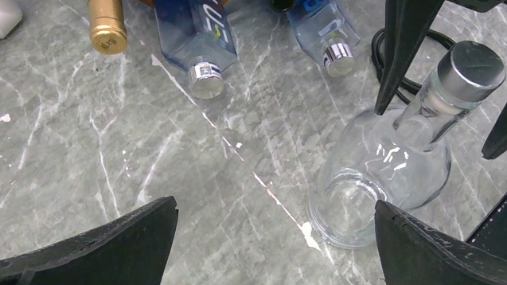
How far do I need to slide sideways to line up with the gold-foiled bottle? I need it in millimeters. 147 mm left
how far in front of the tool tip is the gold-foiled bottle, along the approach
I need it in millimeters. approx. 184 mm
